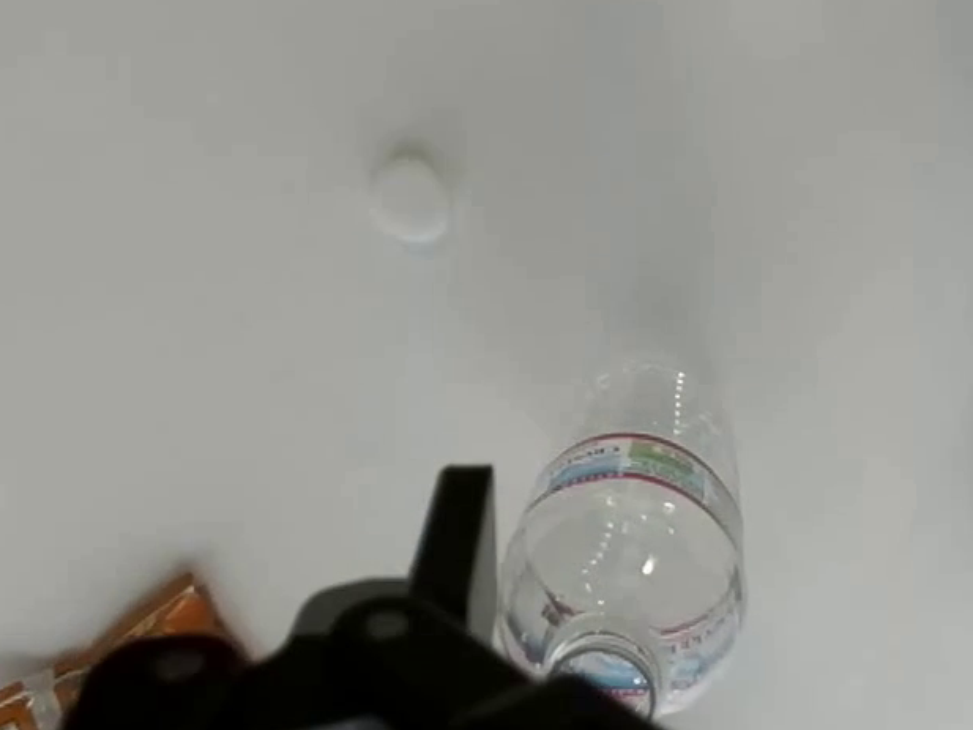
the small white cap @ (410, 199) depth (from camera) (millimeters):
417
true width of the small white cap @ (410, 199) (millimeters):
29
